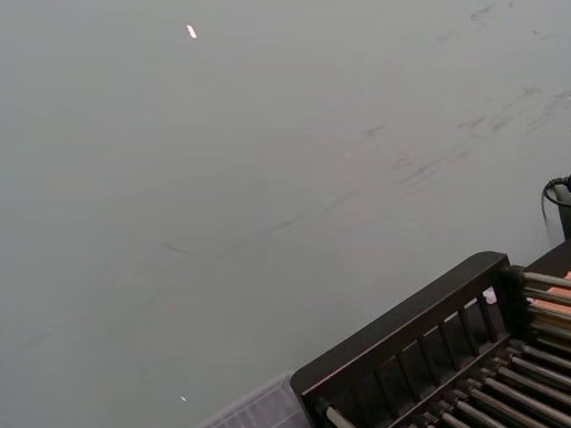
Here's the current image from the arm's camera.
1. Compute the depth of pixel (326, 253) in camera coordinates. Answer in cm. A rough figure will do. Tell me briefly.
Looking through the camera, pixel (326, 253) is about 48 cm away.
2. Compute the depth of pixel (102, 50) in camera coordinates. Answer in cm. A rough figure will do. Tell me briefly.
Looking through the camera, pixel (102, 50) is about 36 cm away.
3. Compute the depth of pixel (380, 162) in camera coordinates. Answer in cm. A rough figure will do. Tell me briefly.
Looking through the camera, pixel (380, 162) is about 47 cm away.
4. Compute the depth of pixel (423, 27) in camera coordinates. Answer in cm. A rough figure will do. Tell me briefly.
Looking through the camera, pixel (423, 27) is about 44 cm away.
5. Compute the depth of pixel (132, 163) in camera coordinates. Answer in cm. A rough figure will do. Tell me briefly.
Looking through the camera, pixel (132, 163) is about 39 cm away.
